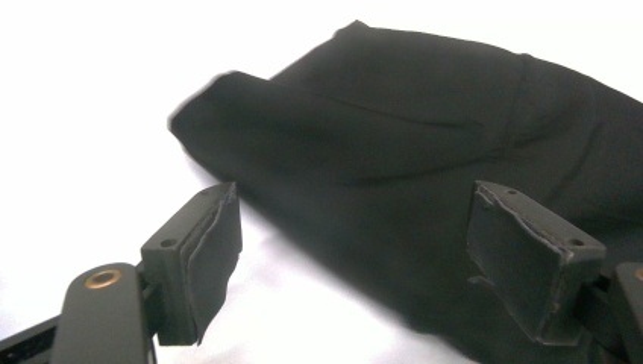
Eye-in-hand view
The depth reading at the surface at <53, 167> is 13.1 centimeters.
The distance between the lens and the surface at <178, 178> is 13.7 centimeters.
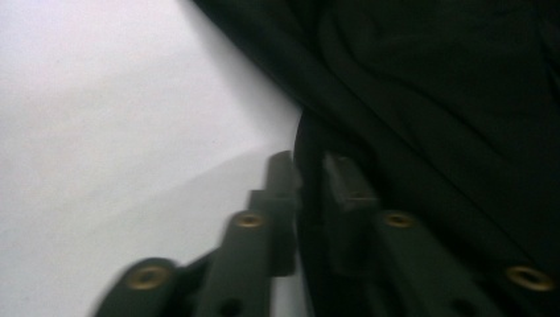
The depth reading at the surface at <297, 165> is 10.7 centimeters.
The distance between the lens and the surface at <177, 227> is 10.2 centimeters.
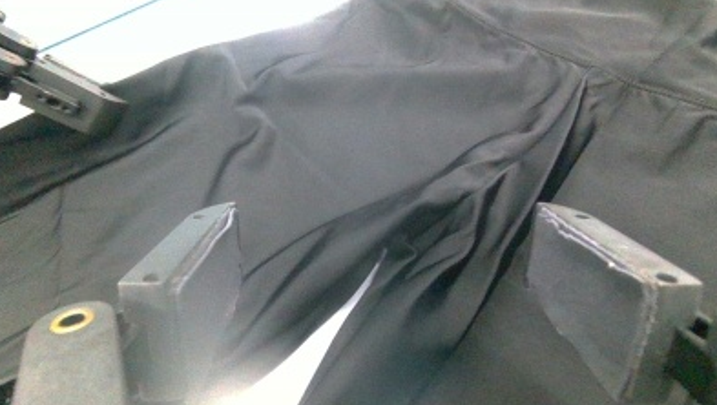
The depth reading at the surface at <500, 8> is 28.1 centimeters.
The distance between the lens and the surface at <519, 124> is 21.0 centimeters.
